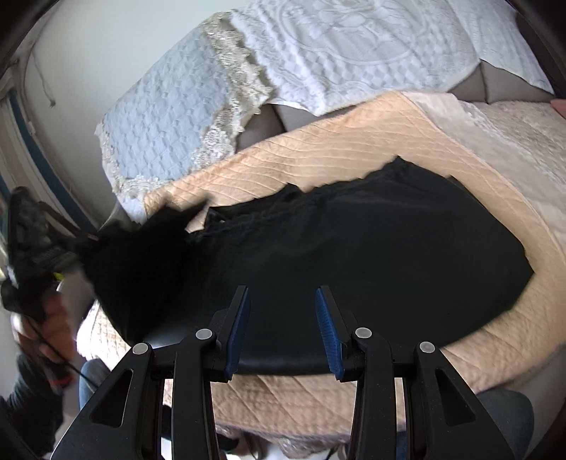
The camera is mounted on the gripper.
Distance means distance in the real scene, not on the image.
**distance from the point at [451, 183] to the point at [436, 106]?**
303 mm

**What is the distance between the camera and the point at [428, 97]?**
326 mm

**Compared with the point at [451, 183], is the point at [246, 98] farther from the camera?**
yes

